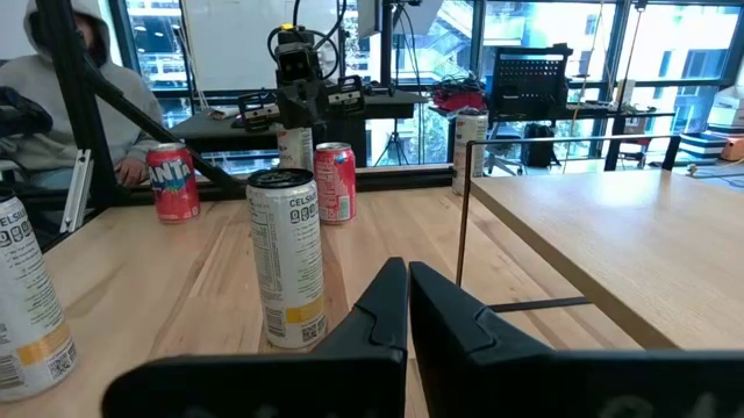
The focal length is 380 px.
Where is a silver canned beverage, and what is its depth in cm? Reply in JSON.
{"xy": [283, 189], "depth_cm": 28.6}
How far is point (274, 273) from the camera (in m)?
0.31
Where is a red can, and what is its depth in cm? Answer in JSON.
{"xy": [169, 158], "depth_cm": 57.7}
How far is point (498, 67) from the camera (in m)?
2.38
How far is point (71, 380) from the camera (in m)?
0.31
